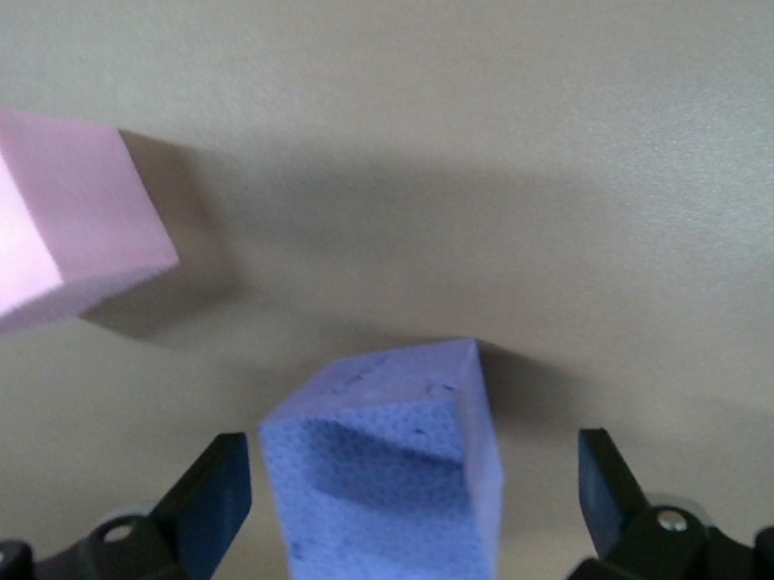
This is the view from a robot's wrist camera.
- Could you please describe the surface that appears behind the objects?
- It is a plain, smooth greyish-beige surface with a slight sheen.
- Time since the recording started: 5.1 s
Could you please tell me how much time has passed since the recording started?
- 5.1 s
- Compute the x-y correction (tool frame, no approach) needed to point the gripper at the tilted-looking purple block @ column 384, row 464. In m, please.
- About 0.009 meters left and 0.005 meters down.
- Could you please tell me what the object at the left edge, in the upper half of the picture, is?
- A pink foam-like block
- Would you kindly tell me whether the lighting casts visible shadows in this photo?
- Yes, soft dark shadows
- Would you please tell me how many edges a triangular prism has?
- A triangular prism has nine edges.
